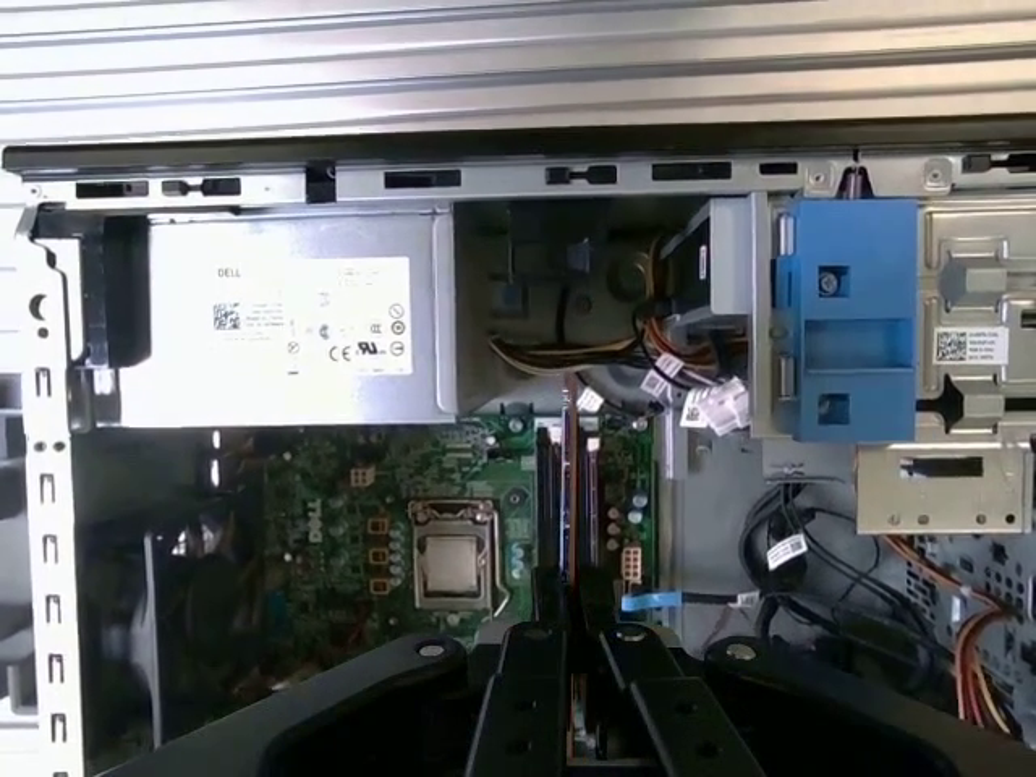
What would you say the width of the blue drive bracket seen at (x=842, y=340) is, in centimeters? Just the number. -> 4.7
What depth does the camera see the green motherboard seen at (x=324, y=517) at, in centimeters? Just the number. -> 38.7
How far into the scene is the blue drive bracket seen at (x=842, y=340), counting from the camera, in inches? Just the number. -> 8.6
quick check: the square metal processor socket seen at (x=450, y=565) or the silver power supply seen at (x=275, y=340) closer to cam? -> silver power supply
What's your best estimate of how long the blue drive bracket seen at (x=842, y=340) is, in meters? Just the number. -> 0.080
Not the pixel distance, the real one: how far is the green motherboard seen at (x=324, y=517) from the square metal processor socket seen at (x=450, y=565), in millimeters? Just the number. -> 83
